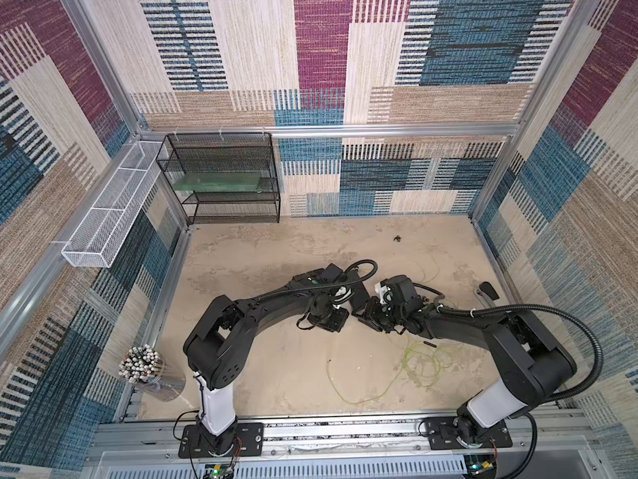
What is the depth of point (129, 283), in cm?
91.1
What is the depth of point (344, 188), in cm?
117.2
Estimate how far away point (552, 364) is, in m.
0.47
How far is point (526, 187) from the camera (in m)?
0.97
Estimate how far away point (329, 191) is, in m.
1.18
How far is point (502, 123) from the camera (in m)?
0.96
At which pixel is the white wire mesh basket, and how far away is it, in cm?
(122, 209), 72.7 cm
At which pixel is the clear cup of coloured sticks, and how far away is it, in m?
(142, 366), 0.683 m
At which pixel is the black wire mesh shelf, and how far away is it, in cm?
(223, 178), 108.3 cm
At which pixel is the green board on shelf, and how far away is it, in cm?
(182, 181), 103.1 cm
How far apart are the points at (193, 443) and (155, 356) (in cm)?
24.2
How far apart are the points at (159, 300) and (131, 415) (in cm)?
36.6
